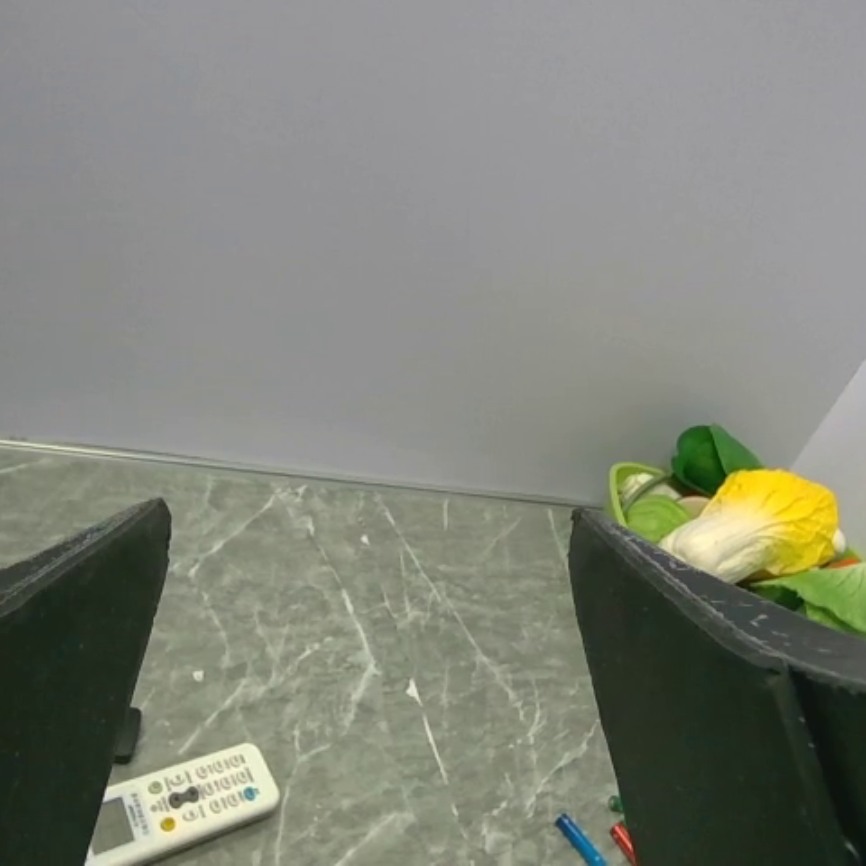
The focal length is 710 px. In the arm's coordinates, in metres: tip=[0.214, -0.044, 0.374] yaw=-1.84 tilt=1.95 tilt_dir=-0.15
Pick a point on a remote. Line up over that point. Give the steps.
Remote: pixel (157, 812)
Going straight down, the gripper lands: below the image
Offset right in the image ≈ -0.040 m
Offset up in the image ≈ 0.147 m
Image right, in the arm's axes = (cos(yaw), sin(yaw)) = (cos(-1.84), sin(-1.84)) = (-0.266, -0.964)
Image up, in the arm's axes = (-sin(yaw), cos(yaw)) = (0.964, -0.266)
Move = offset right × image right + offset up × image up = -0.040 × (-0.266, -0.964) + 0.147 × (0.964, -0.266) = (0.152, -0.001) m
New position = tip + move = (0.214, -0.044) + (0.152, -0.001) = (0.366, -0.045) m
Distance to move = √(0.152² + (-0.001)²) = 0.152 m
Lined up before moving (within 0.02 m)? 0.152 ≥ 0.02, so no
